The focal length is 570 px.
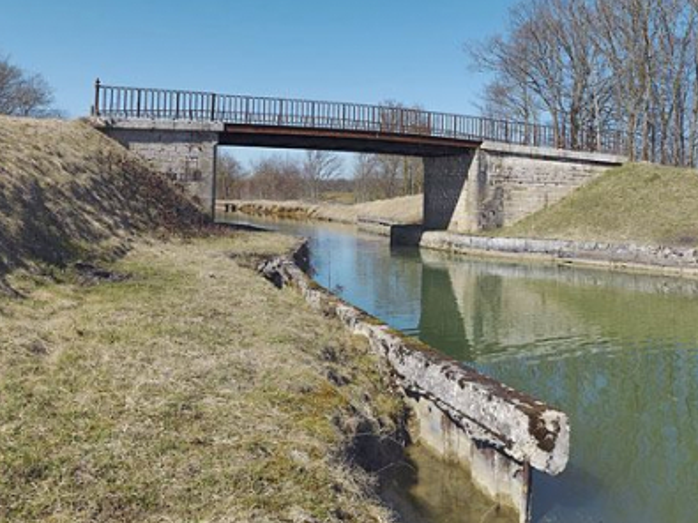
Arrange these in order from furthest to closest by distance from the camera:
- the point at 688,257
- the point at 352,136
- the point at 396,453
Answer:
1. the point at 352,136
2. the point at 688,257
3. the point at 396,453

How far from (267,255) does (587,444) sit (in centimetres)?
820

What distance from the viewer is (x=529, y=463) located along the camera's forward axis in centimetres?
459

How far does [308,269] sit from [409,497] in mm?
11559

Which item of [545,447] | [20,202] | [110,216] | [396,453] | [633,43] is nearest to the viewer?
[545,447]

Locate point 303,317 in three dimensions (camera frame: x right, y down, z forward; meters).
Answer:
(-0.57, 0.70, 7.59)

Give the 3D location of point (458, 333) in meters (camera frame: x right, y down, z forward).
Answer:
(2.28, 1.46, 11.81)

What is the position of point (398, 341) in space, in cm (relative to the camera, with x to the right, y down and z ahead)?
(60, 94, 685)

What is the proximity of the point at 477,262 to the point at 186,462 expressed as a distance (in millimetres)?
21340

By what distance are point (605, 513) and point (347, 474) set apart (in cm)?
255

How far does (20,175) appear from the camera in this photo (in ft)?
35.6

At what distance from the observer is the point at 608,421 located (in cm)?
678

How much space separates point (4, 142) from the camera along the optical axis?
1207cm

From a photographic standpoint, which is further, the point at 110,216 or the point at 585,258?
the point at 585,258

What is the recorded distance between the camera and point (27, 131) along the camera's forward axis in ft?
46.1

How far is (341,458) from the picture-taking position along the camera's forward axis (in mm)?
4164

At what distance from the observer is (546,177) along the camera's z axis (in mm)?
28358

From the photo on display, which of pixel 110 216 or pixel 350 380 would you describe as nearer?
pixel 350 380

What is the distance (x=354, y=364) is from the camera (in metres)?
6.67

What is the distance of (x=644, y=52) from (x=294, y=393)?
3639 cm

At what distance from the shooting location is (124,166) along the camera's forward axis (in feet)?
54.5

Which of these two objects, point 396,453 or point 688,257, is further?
point 688,257

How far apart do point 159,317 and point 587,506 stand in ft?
15.5
